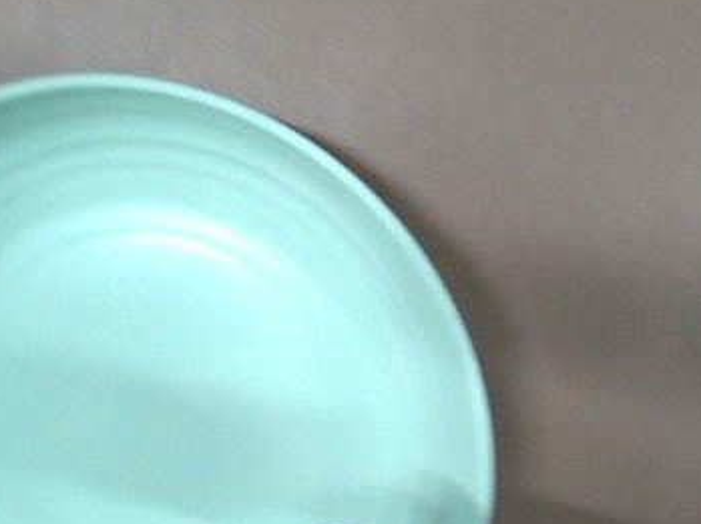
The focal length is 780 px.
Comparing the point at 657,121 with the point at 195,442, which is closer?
the point at 657,121

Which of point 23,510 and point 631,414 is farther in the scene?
point 23,510

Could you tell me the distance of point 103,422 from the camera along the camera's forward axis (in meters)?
0.229

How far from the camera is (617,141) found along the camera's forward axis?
0.206 metres

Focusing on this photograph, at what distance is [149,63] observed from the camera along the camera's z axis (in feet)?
0.730

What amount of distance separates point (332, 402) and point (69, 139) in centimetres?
10.0

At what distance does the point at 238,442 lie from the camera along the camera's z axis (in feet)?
0.731

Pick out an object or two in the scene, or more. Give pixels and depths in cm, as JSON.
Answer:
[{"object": "green plate", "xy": [37, 384], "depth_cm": 23.1}]

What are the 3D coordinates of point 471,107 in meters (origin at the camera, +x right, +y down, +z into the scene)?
(0.032, -0.041, 0.211)

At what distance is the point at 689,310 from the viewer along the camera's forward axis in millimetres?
207

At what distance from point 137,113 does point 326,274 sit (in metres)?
0.064

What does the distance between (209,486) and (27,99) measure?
0.380ft

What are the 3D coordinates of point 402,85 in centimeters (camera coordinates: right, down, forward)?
(1.4, -4.7, 21.3)

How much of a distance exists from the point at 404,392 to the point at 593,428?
0.179 ft

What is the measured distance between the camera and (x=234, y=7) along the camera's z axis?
0.715 feet

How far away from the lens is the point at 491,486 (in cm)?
18.9

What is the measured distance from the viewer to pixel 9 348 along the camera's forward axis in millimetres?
231
